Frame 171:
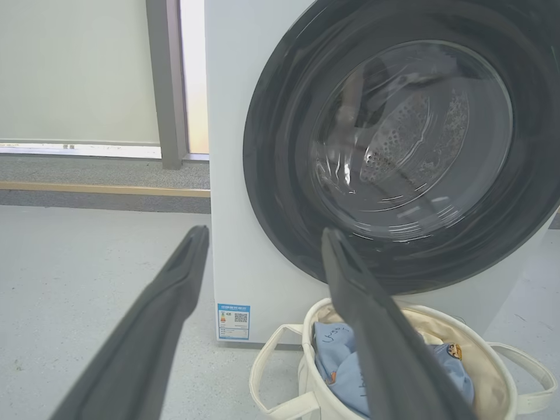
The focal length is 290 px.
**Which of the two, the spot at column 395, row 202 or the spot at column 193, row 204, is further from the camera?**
the spot at column 193, row 204

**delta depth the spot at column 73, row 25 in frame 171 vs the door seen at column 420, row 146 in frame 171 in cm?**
63.1 centimeters

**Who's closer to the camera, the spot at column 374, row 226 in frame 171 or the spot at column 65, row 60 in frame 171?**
the spot at column 374, row 226 in frame 171

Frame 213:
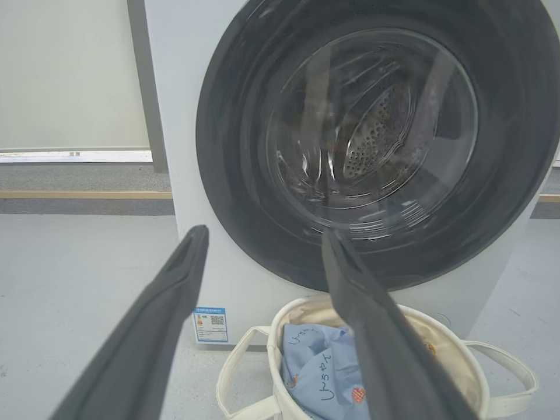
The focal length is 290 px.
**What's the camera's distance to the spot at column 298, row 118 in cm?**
42.9 centimeters

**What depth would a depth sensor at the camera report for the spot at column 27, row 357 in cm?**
62.9 centimeters

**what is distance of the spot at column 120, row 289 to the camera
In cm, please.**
83.4 centimeters

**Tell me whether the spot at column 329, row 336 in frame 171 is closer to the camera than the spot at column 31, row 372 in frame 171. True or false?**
true

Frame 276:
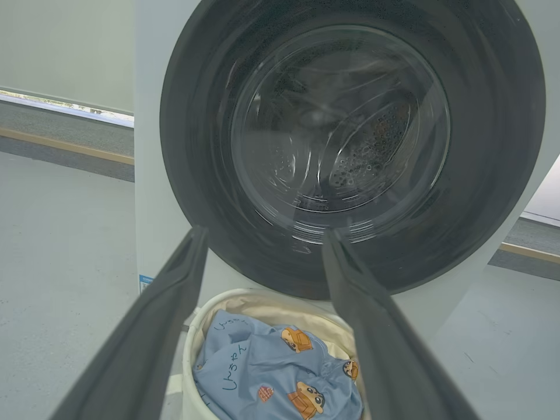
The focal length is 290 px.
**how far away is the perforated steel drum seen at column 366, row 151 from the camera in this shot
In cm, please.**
44.1 centimeters

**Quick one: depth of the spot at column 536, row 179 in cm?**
40.6 centimeters

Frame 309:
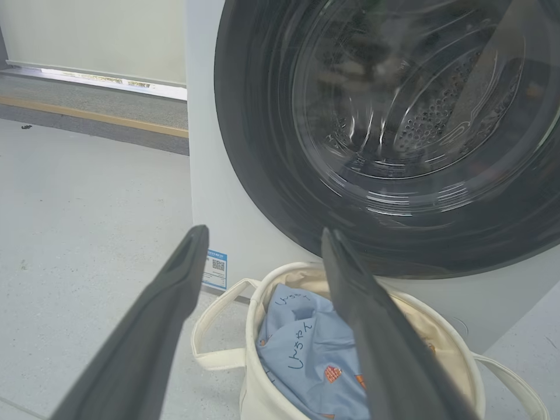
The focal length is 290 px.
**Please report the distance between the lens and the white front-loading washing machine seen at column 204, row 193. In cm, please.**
49.8 centimeters

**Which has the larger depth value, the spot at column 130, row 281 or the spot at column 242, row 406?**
the spot at column 130, row 281

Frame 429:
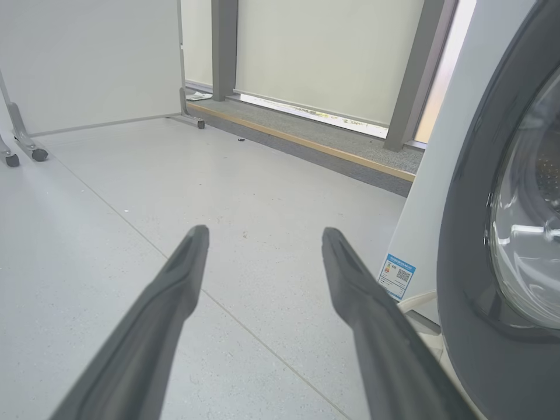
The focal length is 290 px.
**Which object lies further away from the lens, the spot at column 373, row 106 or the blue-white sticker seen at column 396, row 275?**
the spot at column 373, row 106

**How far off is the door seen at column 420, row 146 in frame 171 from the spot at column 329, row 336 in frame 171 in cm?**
33.8 centimeters

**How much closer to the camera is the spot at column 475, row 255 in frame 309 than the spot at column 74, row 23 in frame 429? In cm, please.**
86.0 centimeters

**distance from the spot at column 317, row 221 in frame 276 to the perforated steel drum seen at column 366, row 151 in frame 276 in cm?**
14.1 centimeters

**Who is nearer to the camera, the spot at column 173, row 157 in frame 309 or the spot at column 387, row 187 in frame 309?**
the spot at column 387, row 187 in frame 309

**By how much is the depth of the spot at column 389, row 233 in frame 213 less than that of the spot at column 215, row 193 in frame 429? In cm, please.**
68.0 centimeters

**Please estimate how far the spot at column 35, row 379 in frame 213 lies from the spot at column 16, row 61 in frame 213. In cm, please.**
130.2 centimeters

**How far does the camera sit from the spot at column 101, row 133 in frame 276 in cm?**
131.1 centimeters

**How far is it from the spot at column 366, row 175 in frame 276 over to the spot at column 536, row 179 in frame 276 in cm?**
23.4 centimeters

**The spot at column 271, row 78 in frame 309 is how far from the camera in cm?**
36.3 centimeters

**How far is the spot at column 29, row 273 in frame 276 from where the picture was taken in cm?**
69.9 centimeters

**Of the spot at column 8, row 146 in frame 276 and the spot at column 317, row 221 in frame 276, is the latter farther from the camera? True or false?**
false

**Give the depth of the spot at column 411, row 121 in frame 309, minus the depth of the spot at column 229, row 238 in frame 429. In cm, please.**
-54.8 centimeters

